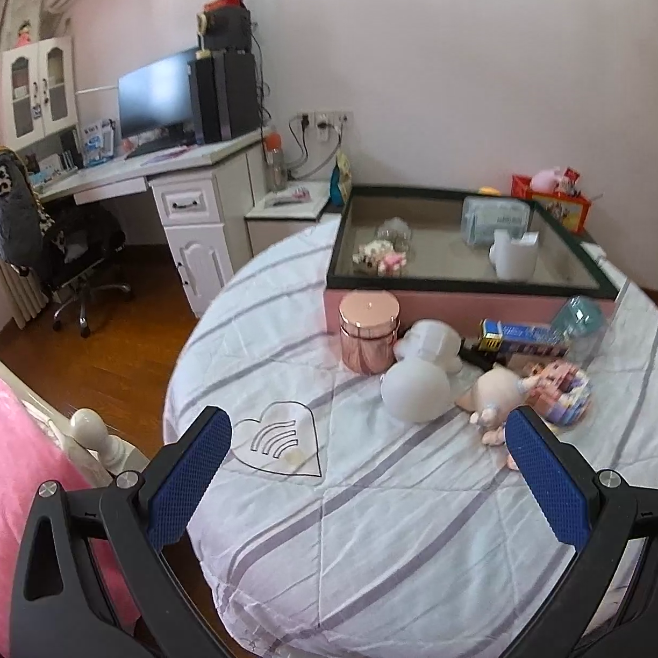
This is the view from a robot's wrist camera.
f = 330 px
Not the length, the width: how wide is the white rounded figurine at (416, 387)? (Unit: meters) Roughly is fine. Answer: 0.05 m.
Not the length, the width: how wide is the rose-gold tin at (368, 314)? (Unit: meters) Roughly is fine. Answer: 0.04 m.
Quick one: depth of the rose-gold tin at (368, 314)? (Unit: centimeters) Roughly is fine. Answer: 24 cm.
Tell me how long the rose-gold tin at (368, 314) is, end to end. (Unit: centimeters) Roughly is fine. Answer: 6 cm.
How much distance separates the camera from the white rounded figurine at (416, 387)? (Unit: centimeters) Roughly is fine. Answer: 21 cm.
